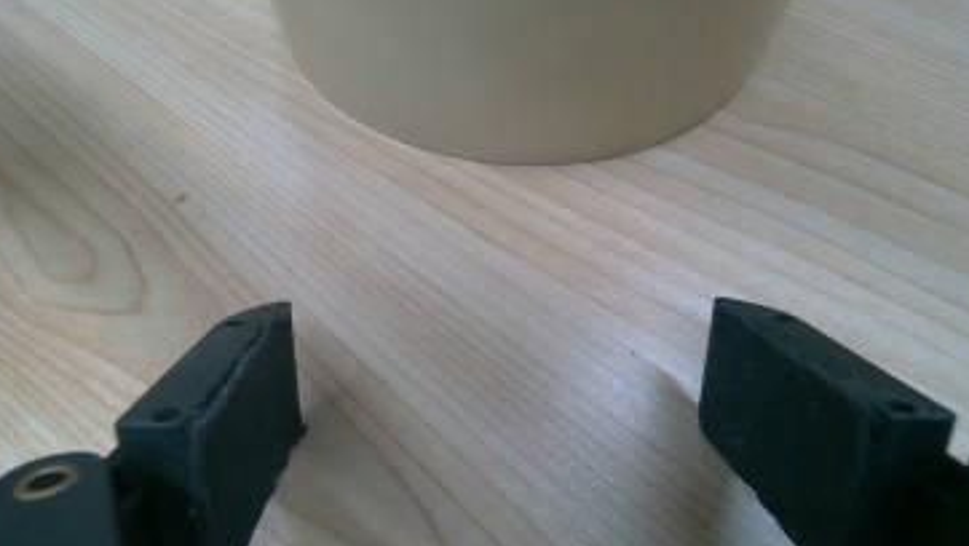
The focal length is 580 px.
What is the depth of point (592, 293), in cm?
11.7
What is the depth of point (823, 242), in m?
0.12
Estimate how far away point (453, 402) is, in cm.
10.6
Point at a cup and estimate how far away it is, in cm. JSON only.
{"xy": [504, 68], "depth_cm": 11.2}
